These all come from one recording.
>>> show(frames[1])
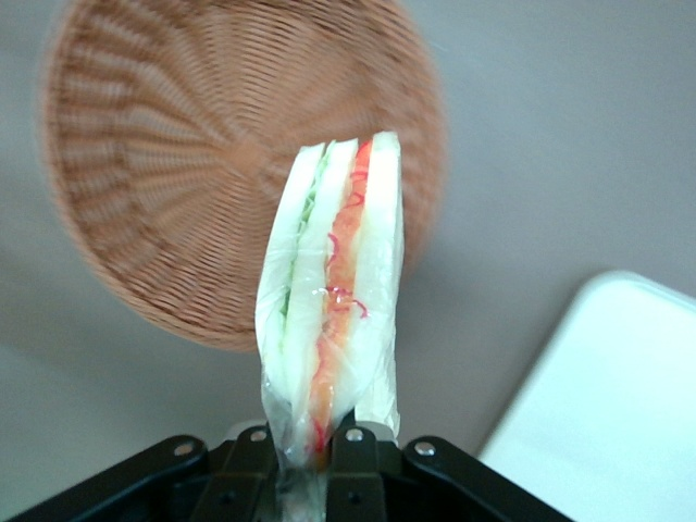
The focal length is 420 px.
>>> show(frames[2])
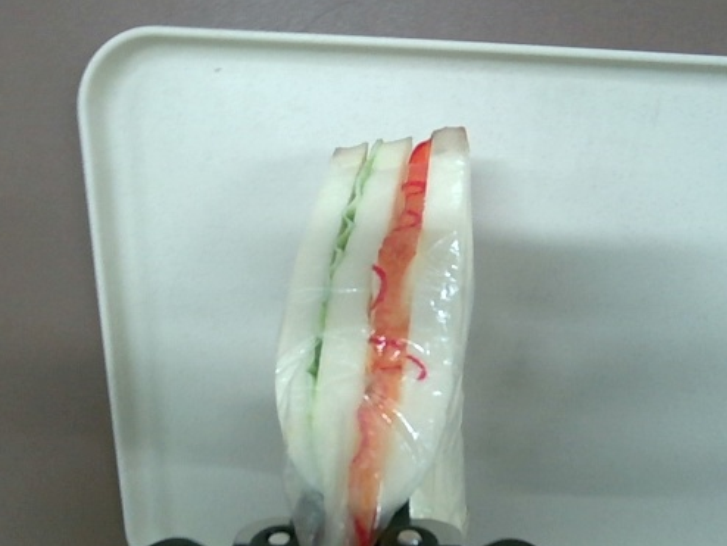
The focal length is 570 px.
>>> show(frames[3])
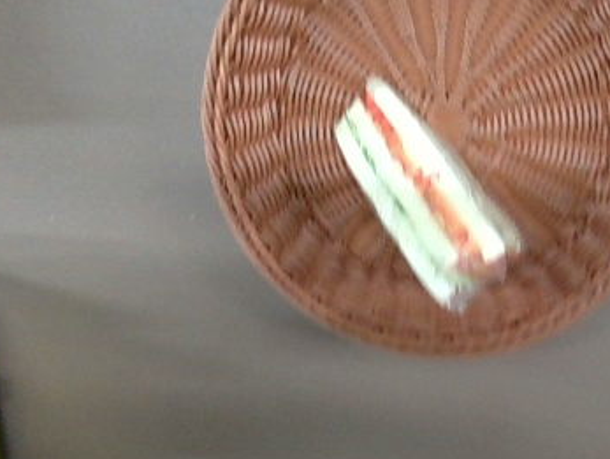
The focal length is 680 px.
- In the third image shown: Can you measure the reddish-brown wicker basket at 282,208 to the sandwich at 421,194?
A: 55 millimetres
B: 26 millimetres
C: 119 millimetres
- C: 119 millimetres
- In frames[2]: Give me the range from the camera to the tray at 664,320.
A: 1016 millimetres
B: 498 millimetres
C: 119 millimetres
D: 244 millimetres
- D: 244 millimetres
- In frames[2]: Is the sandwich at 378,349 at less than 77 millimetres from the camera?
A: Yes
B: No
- B: No
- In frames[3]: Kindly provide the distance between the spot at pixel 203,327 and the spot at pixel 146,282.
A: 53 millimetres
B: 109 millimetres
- A: 53 millimetres
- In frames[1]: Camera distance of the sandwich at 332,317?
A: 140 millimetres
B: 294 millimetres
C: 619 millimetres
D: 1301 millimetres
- A: 140 millimetres
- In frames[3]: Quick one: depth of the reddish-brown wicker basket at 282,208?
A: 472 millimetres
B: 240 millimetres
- A: 472 millimetres
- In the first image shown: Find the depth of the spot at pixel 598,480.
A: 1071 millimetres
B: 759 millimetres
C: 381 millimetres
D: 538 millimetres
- C: 381 millimetres
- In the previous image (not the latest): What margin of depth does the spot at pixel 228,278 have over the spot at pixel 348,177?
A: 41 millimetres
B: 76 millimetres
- B: 76 millimetres
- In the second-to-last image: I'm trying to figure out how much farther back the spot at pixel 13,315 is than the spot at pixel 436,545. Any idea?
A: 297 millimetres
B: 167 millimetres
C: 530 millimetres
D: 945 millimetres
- B: 167 millimetres
